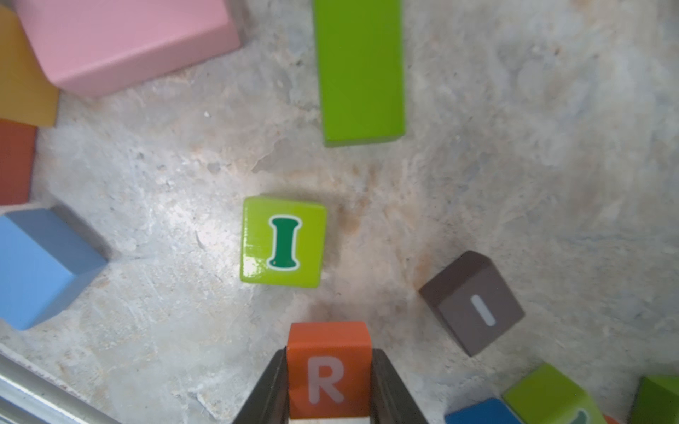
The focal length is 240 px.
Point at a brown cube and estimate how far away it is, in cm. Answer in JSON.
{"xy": [473, 304], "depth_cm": 9.7}
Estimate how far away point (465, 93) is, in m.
0.100
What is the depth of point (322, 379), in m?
0.083
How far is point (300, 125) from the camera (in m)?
0.097
